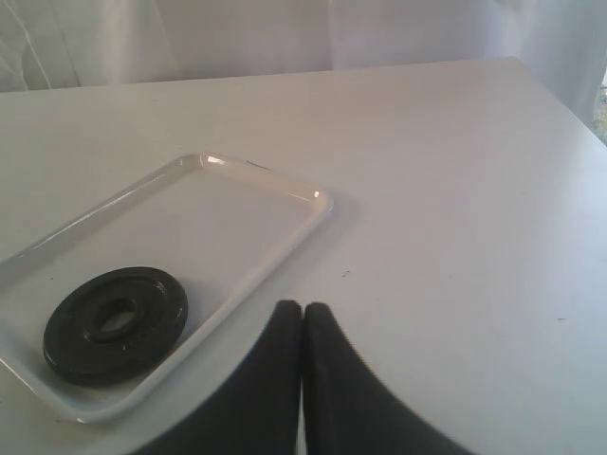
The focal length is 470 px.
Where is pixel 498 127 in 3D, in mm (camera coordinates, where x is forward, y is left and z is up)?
(531, -221, 87)

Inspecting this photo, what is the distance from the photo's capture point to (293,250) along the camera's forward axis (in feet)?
1.31

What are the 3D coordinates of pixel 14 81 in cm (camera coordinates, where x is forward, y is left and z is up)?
(78.4, 47.8, 20.4)

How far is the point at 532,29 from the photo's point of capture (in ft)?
2.20

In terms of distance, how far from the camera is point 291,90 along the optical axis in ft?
2.26

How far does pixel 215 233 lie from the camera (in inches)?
16.93

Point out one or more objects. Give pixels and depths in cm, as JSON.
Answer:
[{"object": "black plate", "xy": [117, 325], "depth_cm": 33.9}, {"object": "white tray", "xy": [204, 218], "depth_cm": 45.1}]

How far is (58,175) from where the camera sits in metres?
0.55

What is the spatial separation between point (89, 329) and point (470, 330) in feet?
0.85

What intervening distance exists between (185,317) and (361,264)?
142 millimetres

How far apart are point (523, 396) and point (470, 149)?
0.29m

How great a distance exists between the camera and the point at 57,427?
11.41 inches

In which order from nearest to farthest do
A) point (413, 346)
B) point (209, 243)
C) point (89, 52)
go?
point (413, 346) < point (209, 243) < point (89, 52)

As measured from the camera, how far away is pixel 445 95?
0.62 m

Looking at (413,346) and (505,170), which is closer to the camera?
(413,346)

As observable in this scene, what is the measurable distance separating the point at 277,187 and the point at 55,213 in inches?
9.08

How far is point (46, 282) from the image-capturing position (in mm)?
401
